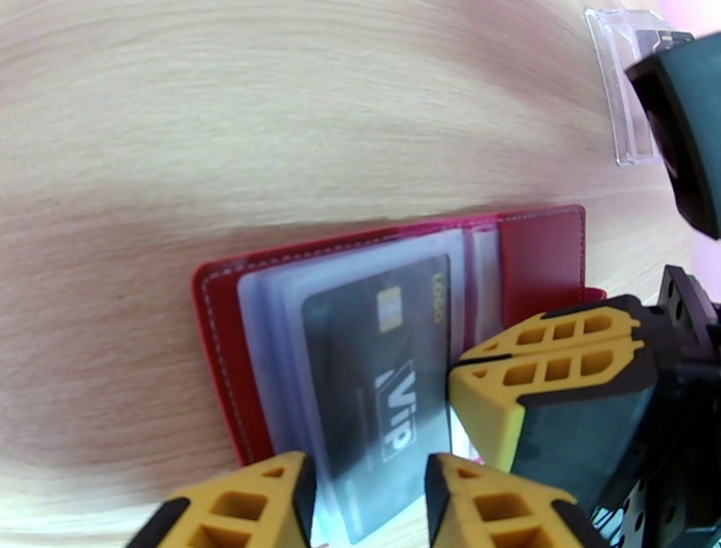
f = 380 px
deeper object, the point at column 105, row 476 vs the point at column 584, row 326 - The point at column 584, row 326
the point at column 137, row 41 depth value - 64mm
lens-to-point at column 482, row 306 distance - 126mm
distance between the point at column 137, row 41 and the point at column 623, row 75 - 289mm
